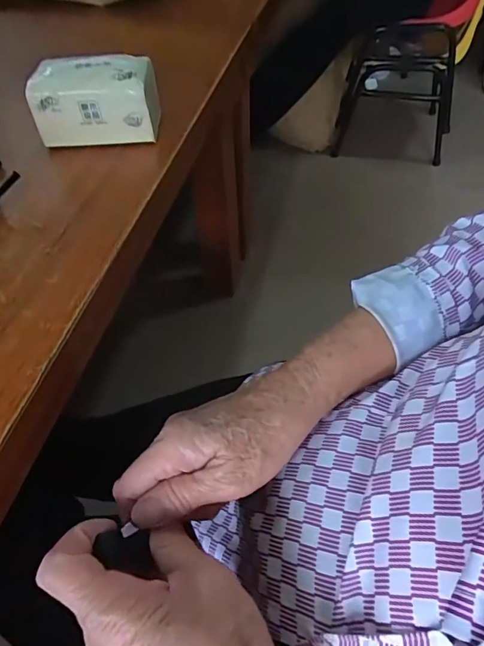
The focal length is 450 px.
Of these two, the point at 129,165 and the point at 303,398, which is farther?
the point at 129,165

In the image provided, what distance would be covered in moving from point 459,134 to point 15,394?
1570 mm

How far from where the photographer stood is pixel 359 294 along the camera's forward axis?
11.85 inches

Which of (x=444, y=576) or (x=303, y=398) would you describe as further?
(x=303, y=398)

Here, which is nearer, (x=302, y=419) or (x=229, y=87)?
(x=302, y=419)

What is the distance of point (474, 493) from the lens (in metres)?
0.190

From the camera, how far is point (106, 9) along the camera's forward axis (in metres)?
0.861

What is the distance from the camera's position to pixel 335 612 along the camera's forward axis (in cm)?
21.4

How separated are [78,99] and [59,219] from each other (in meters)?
0.147

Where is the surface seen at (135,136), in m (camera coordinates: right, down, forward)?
(-0.126, -0.220, 0.527)

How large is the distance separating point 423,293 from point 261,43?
4.211ft

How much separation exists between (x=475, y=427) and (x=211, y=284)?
1054 millimetres

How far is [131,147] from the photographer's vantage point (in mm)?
542

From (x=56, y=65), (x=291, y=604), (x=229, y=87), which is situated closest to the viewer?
(x=291, y=604)

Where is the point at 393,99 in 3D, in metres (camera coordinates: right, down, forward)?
(0.470, -0.696, 1.387)

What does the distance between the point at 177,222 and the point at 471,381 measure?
0.966 meters

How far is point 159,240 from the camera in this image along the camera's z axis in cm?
113.6

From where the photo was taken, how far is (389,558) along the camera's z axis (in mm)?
199

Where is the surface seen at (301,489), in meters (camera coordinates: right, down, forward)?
(0.034, 0.096, 0.257)

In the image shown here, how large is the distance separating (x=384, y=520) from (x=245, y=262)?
103.0 centimetres

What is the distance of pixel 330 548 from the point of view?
9.13 inches

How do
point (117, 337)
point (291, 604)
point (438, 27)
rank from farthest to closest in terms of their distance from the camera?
point (438, 27) → point (117, 337) → point (291, 604)

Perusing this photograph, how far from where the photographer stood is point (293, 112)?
5.070ft
